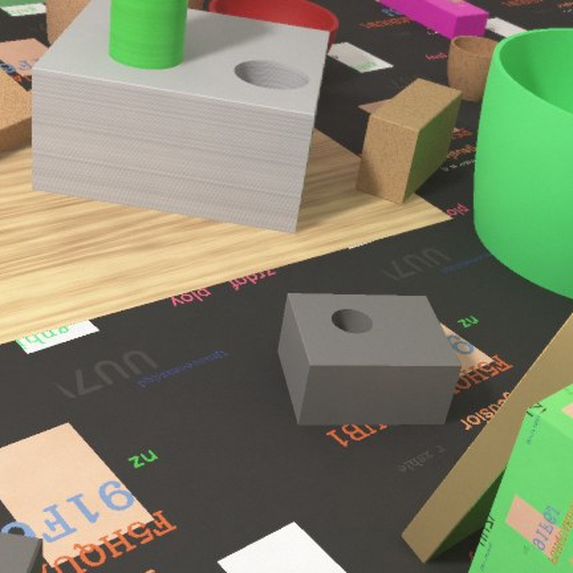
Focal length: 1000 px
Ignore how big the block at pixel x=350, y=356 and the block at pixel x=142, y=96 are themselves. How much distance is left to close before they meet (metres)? 0.11
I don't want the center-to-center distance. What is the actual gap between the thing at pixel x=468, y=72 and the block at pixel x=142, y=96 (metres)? 0.15
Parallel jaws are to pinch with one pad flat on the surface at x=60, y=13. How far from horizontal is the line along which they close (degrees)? 4
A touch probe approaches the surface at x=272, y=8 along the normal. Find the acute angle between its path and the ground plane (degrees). 9
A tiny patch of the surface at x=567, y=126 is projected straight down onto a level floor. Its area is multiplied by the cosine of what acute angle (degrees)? 89
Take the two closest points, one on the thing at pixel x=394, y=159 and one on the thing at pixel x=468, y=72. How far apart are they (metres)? 0.11
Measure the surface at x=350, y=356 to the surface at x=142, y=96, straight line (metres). 0.20
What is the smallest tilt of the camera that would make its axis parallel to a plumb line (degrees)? 58
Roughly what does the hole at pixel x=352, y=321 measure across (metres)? 0.02
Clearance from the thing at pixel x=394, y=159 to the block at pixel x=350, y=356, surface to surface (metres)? 0.16
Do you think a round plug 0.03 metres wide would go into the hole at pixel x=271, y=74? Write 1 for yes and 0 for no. 1
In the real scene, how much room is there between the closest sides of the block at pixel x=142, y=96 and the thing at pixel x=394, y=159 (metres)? 0.03
